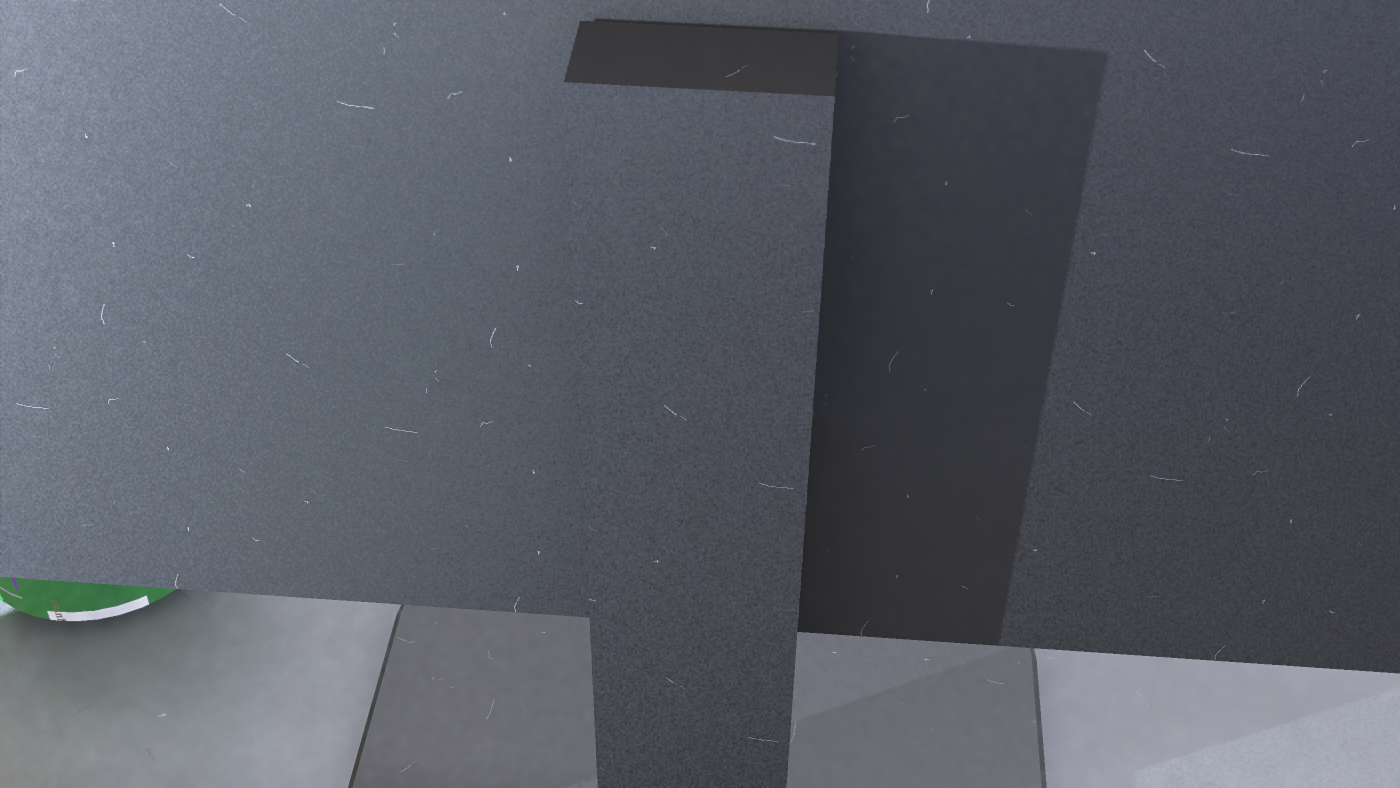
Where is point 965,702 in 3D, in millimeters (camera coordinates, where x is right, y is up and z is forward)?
(88, -102, 580)

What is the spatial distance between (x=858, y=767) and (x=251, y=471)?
215 millimetres

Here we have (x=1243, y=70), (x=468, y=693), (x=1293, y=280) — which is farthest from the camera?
(x=468, y=693)

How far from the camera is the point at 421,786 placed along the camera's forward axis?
553 mm

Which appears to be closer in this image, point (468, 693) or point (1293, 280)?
point (1293, 280)

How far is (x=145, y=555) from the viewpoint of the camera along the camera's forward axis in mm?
503

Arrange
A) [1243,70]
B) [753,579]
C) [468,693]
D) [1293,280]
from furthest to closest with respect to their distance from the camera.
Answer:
[468,693] > [753,579] > [1293,280] > [1243,70]

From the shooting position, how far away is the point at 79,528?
1.634ft

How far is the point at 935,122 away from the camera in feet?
1.269

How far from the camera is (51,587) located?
0.597m

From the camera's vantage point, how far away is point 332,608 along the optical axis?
0.621m

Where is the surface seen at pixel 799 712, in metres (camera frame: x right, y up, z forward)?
(0.033, -0.104, 0.576)

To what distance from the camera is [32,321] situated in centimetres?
44.8

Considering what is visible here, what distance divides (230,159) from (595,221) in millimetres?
93

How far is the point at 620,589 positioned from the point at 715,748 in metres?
0.069

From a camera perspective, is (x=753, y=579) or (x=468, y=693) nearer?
(x=753, y=579)

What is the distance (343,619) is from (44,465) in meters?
0.157

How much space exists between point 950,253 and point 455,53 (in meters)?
0.122

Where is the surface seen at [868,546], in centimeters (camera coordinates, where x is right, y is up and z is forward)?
(4.6, -4.1, 47.7)

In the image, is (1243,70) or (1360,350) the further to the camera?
(1360,350)

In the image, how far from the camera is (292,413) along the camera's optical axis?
46.1 cm

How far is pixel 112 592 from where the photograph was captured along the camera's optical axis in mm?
602

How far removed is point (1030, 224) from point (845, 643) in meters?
0.233
